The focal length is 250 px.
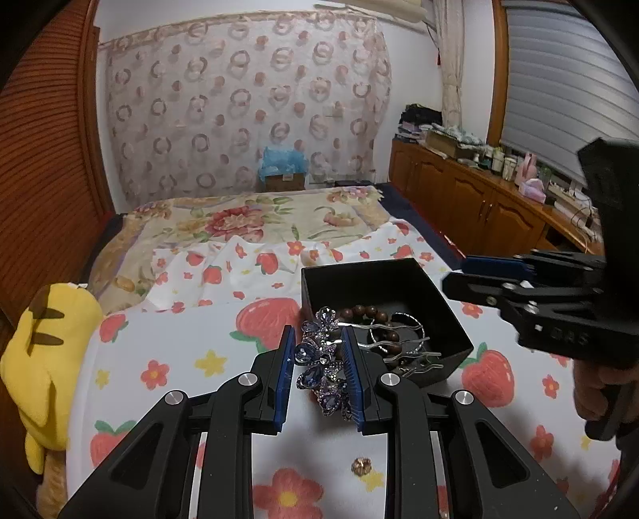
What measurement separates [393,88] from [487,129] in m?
0.858

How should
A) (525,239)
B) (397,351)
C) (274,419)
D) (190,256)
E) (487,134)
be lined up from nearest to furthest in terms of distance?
1. (274,419)
2. (397,351)
3. (190,256)
4. (525,239)
5. (487,134)

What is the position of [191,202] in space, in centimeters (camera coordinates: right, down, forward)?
(-66.2, -36.0, 111.6)

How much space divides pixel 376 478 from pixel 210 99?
2.056 meters

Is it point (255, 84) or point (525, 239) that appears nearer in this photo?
point (525, 239)

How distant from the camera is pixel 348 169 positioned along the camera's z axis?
1.963 metres

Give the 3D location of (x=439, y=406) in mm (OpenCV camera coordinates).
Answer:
(42, 47, 69)

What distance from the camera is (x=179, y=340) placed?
0.230 m

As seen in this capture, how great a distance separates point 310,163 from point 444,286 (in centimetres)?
197.2

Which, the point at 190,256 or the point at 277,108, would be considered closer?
the point at 190,256

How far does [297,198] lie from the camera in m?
1.199

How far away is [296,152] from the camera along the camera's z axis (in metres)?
1.783

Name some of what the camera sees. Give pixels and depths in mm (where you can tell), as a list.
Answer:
- yellow plush toy (44, 359)
- black open box (403, 280): 268 mm
- brown bead bracelet (368, 312)
- wooden cabinet (479, 200): 1203 mm
- purple jewelled flower hairpin (320, 359): 120 mm

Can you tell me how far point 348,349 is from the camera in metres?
0.101

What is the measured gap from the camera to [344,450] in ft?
0.521

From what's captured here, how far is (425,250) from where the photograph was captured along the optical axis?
2.869 feet

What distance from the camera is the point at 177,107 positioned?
1.288 meters

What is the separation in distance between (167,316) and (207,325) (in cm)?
6.0
